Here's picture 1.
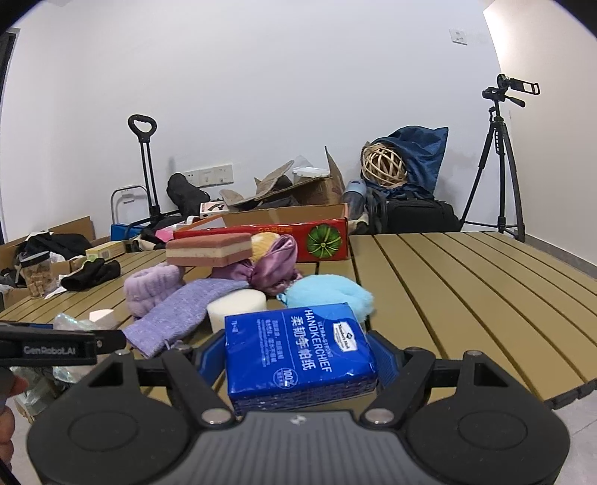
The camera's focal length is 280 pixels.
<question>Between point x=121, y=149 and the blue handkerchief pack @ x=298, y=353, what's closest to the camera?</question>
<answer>the blue handkerchief pack @ x=298, y=353</answer>
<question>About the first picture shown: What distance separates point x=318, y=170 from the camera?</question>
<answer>about 35.1 inches</answer>
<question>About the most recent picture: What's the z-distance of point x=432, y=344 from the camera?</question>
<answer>about 8.6 inches</answer>
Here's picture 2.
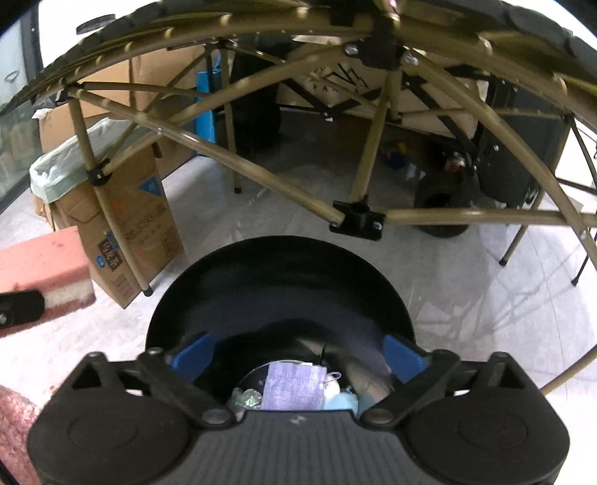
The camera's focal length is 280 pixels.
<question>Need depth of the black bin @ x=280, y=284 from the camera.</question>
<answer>about 12.3 inches</answer>
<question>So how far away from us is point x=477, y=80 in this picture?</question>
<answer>about 16.6 inches</answer>
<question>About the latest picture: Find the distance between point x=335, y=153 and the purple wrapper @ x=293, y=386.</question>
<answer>about 35.7 inches</answer>
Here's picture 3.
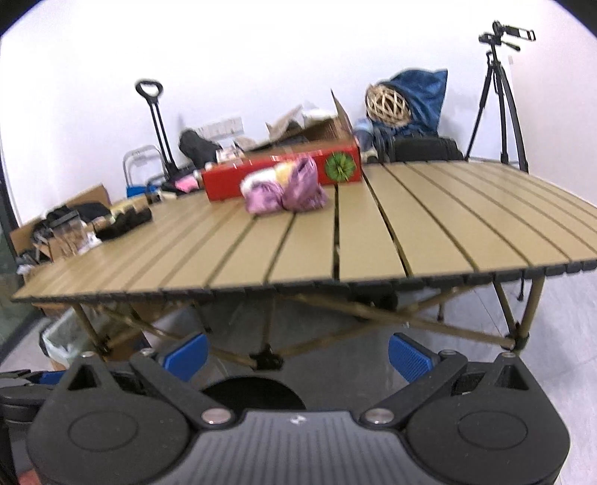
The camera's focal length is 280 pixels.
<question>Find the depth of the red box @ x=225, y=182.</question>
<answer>about 21.5 inches</answer>
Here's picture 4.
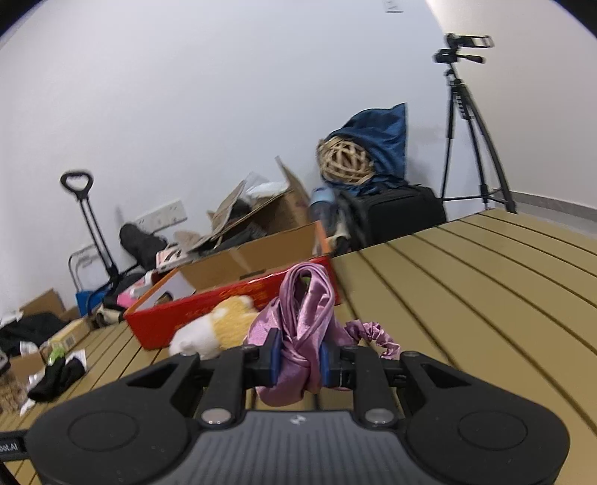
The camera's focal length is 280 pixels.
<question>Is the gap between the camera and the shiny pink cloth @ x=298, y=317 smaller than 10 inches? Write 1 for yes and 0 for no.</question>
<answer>1</answer>
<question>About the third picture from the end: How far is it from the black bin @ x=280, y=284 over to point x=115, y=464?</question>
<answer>about 11.0 inches</answer>
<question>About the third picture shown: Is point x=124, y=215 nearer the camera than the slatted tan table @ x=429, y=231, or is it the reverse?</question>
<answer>the slatted tan table @ x=429, y=231</answer>
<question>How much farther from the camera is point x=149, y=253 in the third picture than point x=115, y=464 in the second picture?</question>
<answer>13.2 inches</answer>
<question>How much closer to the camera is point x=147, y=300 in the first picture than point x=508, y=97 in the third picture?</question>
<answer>14.3 inches</answer>
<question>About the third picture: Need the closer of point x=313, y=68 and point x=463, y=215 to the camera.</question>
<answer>point x=463, y=215</answer>
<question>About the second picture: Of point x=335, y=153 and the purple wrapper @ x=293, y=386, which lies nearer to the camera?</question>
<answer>the purple wrapper @ x=293, y=386</answer>
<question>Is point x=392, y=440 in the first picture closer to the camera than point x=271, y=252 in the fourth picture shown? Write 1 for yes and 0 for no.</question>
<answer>1</answer>
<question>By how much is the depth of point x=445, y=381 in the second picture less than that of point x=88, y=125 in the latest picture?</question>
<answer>32.7 inches</answer>
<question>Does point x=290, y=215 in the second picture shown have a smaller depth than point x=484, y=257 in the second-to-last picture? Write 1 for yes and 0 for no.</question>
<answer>0</answer>
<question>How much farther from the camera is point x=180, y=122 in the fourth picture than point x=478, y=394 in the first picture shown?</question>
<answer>35.5 inches</answer>
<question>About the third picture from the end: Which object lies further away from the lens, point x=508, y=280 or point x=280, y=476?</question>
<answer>point x=508, y=280</answer>
